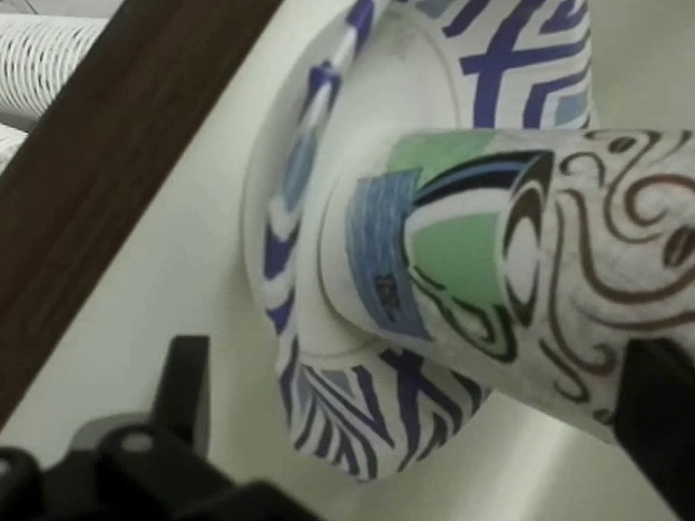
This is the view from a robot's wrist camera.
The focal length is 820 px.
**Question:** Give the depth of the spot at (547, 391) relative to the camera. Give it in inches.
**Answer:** 7.5 in

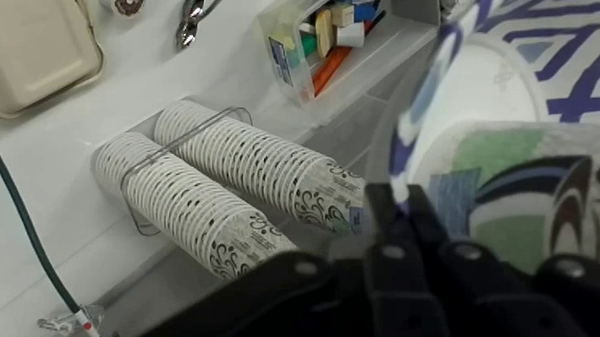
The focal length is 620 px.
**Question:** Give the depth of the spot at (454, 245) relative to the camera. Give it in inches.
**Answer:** 5.2 in

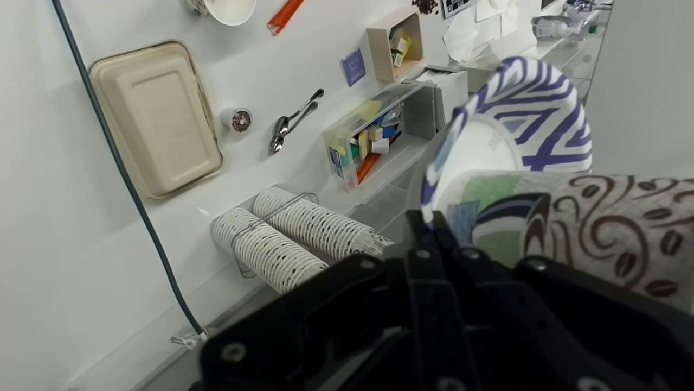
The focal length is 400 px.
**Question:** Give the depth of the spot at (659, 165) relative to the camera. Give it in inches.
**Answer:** 12.6 in

